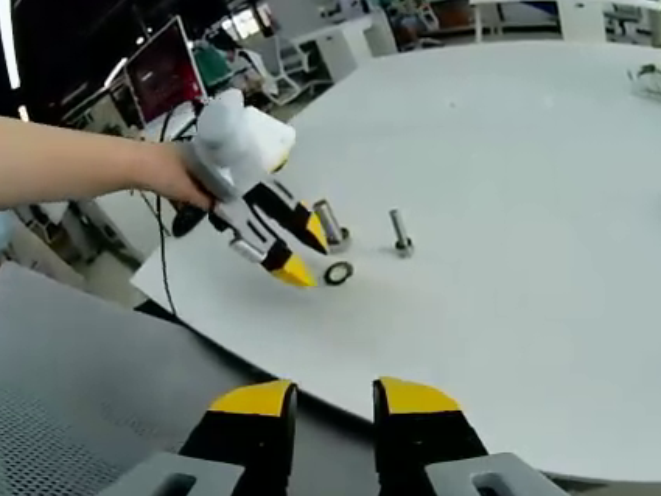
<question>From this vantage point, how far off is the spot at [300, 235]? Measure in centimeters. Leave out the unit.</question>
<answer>35.7</answer>
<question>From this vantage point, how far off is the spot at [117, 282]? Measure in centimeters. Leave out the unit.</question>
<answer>240.7</answer>
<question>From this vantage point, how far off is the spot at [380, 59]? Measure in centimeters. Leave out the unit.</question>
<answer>114.0</answer>
